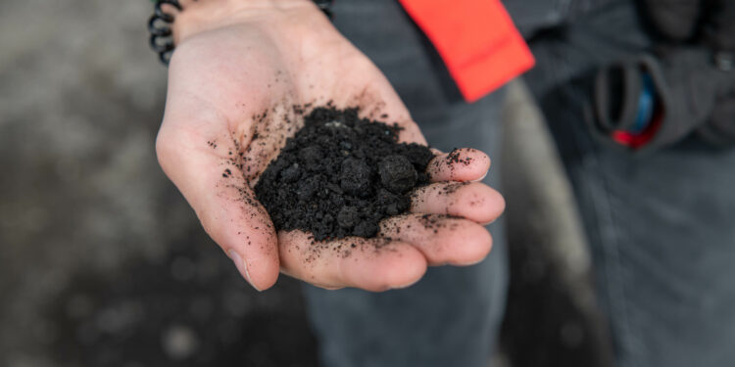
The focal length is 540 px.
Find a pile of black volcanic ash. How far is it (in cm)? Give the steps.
Location: (341, 175)
Edges: (257, 195), (431, 154)
Size in the image = √((431 − 257)² + (195 − 154)²) = 179 px
True size ≈ 7.2 cm
Depth = focal length × true size / size in the image = 540 × 7.2 / 179 = 21.7 cm
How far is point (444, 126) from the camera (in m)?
0.302
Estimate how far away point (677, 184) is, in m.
0.306
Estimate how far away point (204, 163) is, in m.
0.191
